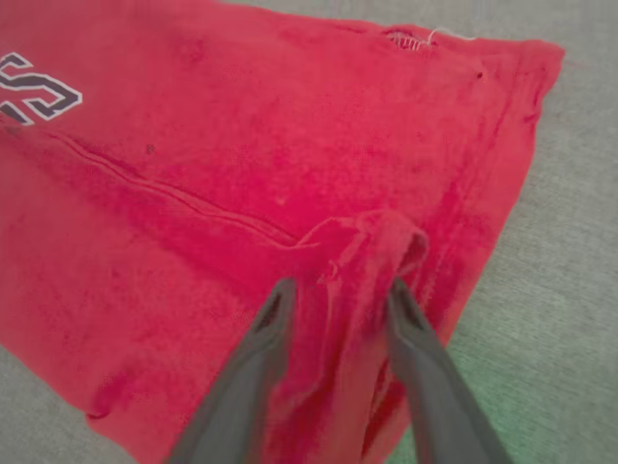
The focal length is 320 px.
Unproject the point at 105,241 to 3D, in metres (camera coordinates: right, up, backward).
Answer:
(-0.094, -0.005, -0.154)

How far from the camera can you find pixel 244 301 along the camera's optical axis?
0.132 metres

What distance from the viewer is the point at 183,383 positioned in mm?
128

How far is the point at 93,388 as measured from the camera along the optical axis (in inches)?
5.27

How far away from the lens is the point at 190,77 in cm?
18.1

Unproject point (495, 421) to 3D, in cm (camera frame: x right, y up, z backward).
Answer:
(6.6, -6.7, -10.6)

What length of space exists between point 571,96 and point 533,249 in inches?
3.39

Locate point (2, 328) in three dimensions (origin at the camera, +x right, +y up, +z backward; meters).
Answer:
(-0.145, -0.046, -0.155)

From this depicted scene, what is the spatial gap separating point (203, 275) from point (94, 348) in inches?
2.20

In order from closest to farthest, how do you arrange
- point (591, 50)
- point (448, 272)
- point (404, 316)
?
1. point (404, 316)
2. point (448, 272)
3. point (591, 50)

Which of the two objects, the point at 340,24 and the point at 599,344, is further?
the point at 340,24

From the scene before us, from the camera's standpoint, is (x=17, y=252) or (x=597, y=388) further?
(x=17, y=252)

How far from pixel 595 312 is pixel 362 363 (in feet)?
0.300

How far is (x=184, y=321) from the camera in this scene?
0.135m

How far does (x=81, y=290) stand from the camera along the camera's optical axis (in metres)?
0.150

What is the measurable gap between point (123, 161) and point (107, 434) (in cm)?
12.5

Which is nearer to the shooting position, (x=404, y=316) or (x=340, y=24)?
(x=404, y=316)

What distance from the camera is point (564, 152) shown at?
134 millimetres

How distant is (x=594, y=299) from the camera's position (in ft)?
0.367

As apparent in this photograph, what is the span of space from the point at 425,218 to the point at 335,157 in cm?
5.0

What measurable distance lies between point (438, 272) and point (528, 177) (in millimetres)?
61

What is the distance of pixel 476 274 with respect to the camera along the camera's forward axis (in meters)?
0.119

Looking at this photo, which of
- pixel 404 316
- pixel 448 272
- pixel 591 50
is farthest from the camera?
pixel 591 50
